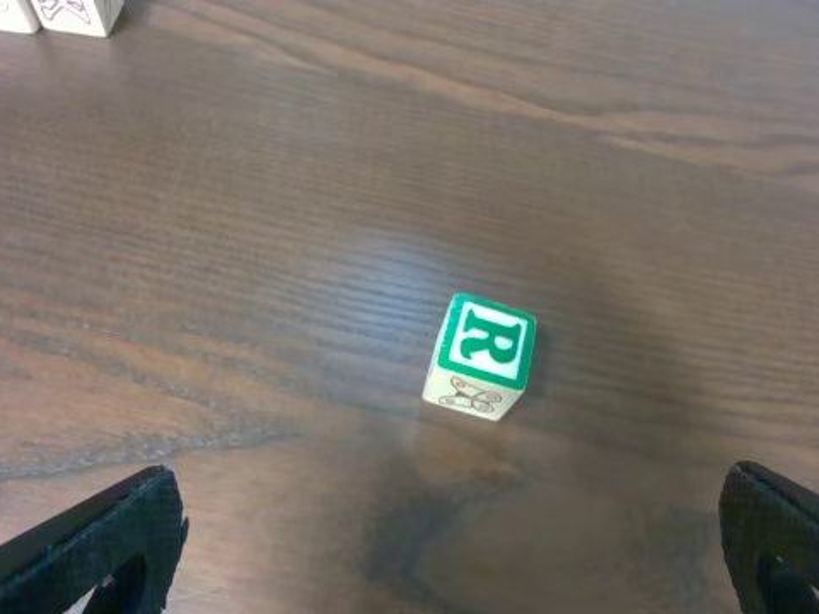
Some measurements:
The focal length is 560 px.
The block located at (478, 369), left of the hand or right of it?
Right.

Along the approach axis only, how far from the fingertips to the block located at (478, 369)? In cm, please.
8.1 cm.

